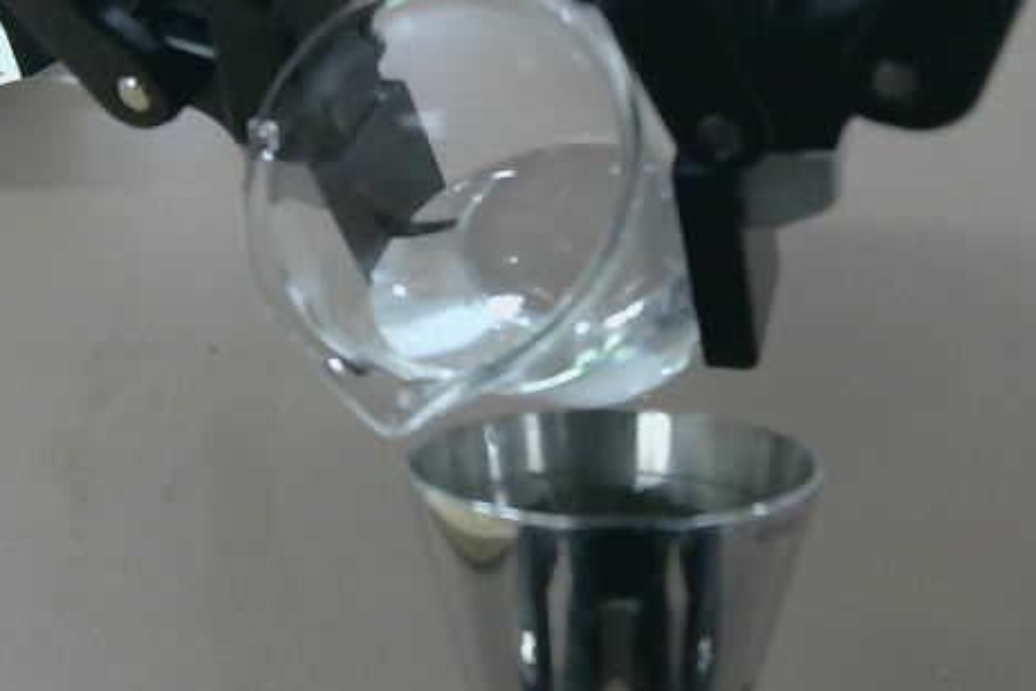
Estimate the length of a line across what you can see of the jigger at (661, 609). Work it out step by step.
Real size ≈ 3.8 cm
Edge pixels: (449, 609), (777, 609)
Size in pixels = 777 − 449 = 328 px
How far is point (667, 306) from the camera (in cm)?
16.8
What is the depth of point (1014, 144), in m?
0.579
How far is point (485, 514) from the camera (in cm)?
10.1
